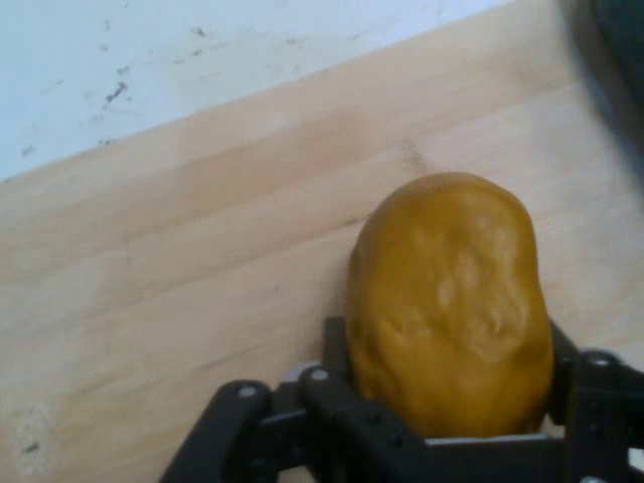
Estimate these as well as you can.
the surface at (407,242) z distance from camera ... 15.3 cm.
the yellow-brown potato located at (449,307) depth from viewpoint ... 14.4 cm.
the surface at (156,65) observed depth ... 26.1 cm.
the surface at (66,48) camera range ... 26.7 cm.
the surface at (243,323) distance to camera ... 21.7 cm.
range to the surface at (586,54) ... 24.7 cm.
camera range to the surface at (396,41) ... 25.7 cm.
the yellow-brown potato located at (449,307) distance from the surface at (407,242) ... 2.0 cm.
